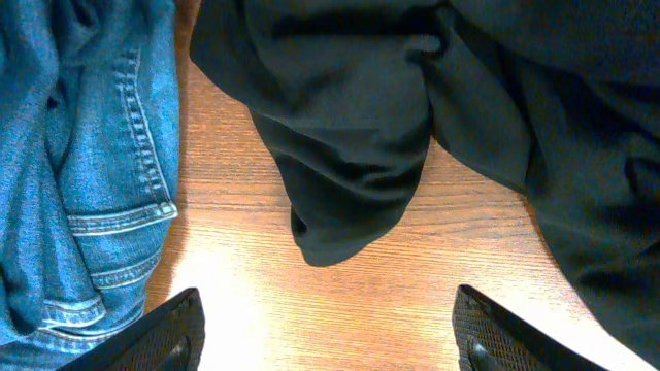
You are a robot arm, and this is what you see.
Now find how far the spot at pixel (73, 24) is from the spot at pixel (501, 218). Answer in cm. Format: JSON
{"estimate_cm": 26.6}
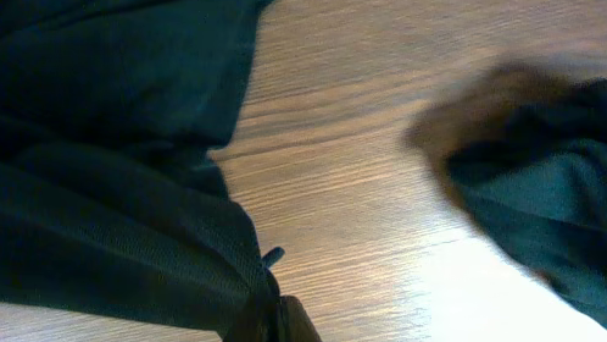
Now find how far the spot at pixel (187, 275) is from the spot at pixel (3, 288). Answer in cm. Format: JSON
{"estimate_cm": 11.9}
